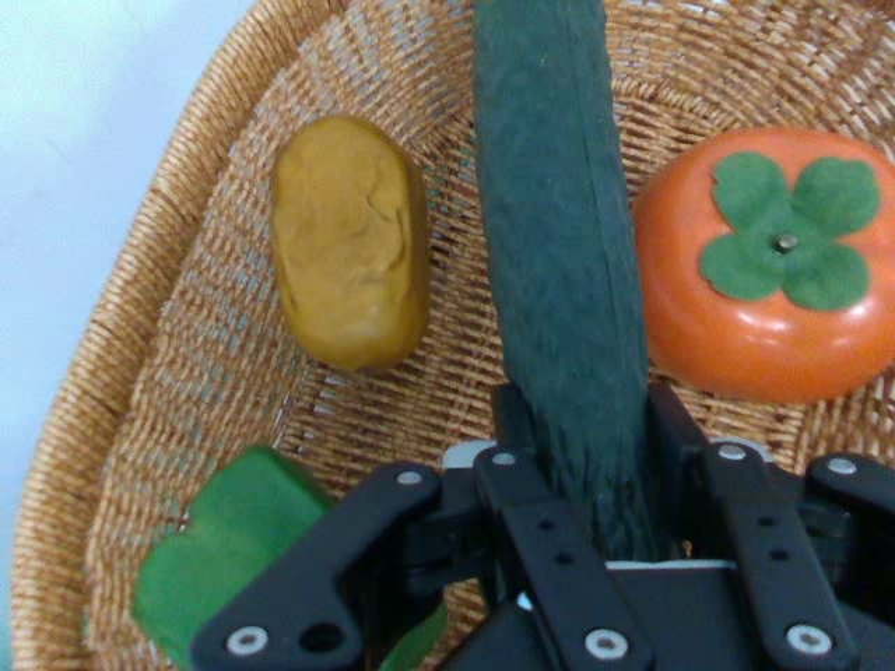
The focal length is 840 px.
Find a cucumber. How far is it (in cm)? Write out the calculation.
Location: (560, 236)
Edge pixels: (492, 291), (637, 270)
Size in pixels = √((637 - 492)² + (291 - 270)²) = 147 px
Actual size ≈ 3.0 cm
Depth = focal length × actual size / size in pixels = 840 × 3.0 / 147 = 17.1 cm
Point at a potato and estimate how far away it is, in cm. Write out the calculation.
Location: (350, 236)
Edge pixels: (346, 116), (352, 370)
Size in pixels = √((352 - 346)² + (370 - 116)²) = 254 px
Actual size ≈ 8.5 cm
Depth = focal length × actual size / size in pixels = 840 × 8.5 / 254 = 28.1 cm
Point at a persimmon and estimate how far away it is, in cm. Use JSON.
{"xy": [769, 266], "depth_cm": 23.7}
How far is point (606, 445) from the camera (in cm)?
16.1
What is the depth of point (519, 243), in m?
0.172
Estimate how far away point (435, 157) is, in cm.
33.7
